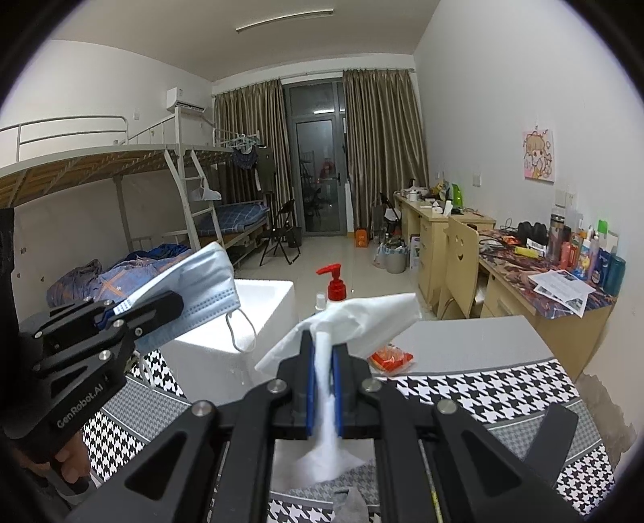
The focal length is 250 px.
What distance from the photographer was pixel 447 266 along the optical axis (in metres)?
1.253

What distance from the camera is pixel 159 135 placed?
89.11 inches

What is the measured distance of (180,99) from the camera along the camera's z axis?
228.7 centimetres

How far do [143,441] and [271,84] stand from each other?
14.205ft

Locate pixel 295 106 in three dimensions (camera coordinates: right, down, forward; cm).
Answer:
(-43.7, -270.9, 331.8)

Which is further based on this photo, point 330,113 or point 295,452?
point 330,113

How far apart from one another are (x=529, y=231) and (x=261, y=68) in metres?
4.289

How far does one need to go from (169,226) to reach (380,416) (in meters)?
3.341

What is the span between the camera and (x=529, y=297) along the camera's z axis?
54.4 centimetres

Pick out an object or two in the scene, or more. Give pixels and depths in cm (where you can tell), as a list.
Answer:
- red-orange packet (391, 358): 40.1 cm
- red pump bottle (336, 284): 36.0 cm
- white foam box (266, 306)
- chair (459, 258): 107.6 cm
- white tissue (362, 318): 12.4 cm
- houndstooth tablecloth (503, 386): 31.2 cm

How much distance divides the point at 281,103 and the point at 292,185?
54.99 inches

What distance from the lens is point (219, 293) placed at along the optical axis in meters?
0.154

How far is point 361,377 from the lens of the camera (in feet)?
0.288

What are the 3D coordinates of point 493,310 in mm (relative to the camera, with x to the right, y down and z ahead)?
(674, 144, 798)

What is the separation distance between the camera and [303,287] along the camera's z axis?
2.410 metres

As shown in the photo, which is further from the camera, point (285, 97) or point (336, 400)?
point (285, 97)

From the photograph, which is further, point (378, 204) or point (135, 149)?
point (378, 204)

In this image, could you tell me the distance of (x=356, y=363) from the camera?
97 millimetres
